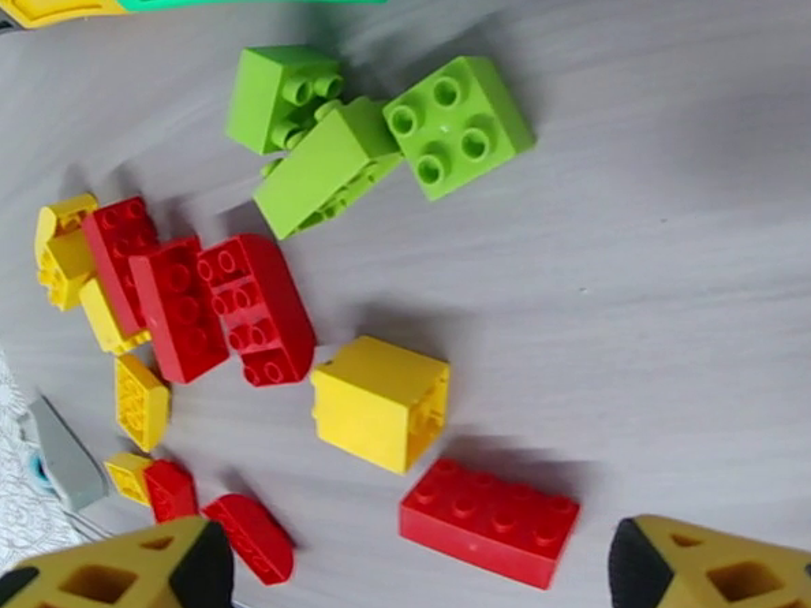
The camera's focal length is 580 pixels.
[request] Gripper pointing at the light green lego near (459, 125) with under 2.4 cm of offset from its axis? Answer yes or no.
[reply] No
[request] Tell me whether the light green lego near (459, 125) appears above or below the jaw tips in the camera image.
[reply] In the camera image, the light green lego near (459, 125) is above the jaw tips.
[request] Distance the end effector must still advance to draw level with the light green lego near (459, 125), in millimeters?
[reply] 100 mm along the approach axis.
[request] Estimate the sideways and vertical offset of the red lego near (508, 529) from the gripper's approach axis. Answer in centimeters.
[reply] Go 2.6 cm to the right and 8.3 cm down.
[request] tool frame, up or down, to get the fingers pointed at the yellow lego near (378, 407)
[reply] Move the gripper down.
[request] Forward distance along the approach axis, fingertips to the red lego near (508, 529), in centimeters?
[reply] Roughly 6.7 cm.
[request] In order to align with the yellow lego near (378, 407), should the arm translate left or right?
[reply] Left!
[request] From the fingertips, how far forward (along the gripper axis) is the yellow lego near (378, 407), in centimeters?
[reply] 8.9 cm forward.
